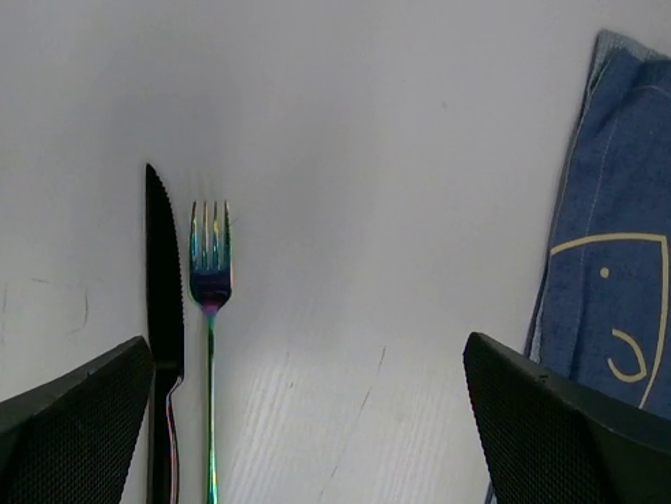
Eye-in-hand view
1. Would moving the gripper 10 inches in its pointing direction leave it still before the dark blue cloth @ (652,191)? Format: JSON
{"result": false}
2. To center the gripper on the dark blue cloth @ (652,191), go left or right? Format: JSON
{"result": "right"}
